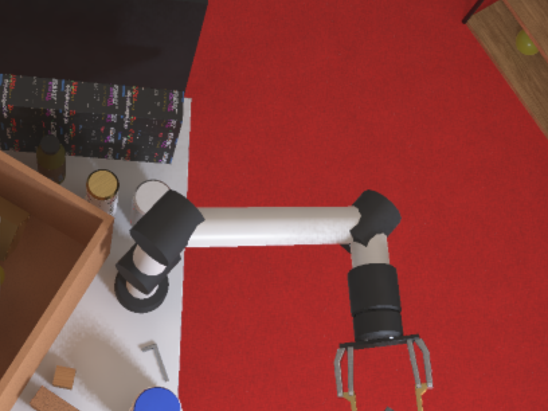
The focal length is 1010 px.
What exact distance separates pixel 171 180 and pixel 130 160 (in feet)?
0.258

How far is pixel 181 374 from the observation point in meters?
2.449

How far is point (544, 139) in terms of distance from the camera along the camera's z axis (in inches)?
111.40

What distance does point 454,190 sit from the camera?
2732 millimetres

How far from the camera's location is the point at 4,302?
1.659 meters

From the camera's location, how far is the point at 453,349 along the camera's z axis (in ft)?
8.526

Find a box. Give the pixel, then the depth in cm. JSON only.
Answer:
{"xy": [55, 408], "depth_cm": 156.8}

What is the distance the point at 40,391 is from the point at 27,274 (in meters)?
0.213

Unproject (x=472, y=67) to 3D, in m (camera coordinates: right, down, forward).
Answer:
(0.554, -0.385, 2.852)

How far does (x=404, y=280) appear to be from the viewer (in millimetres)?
2630

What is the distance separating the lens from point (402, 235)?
2.665 metres

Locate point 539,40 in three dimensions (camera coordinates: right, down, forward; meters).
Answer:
(0.691, -0.428, 2.660)

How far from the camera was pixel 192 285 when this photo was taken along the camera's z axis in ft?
8.263
